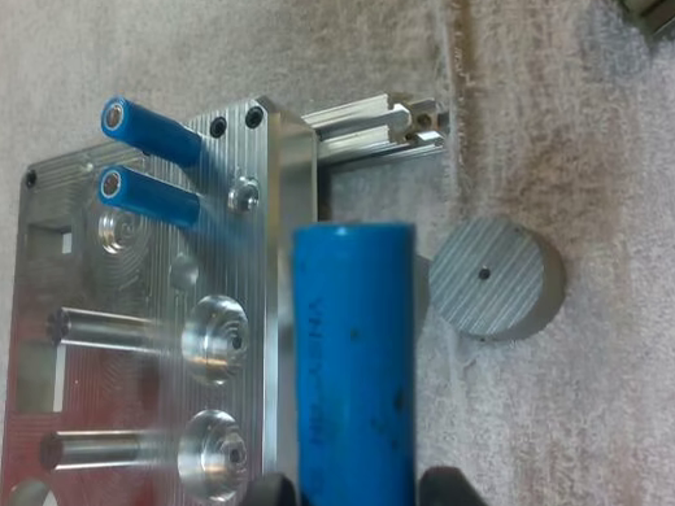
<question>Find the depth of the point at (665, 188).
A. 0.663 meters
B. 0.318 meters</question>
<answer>B</answer>
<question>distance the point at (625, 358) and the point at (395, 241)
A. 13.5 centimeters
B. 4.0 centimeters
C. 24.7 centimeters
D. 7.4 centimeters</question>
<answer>C</answer>
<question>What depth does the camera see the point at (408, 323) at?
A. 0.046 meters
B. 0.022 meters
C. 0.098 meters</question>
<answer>C</answer>
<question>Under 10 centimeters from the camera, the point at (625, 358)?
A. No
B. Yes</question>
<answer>A</answer>
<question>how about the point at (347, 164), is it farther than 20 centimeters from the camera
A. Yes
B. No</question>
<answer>A</answer>
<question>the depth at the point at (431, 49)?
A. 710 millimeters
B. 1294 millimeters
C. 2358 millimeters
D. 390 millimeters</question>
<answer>D</answer>
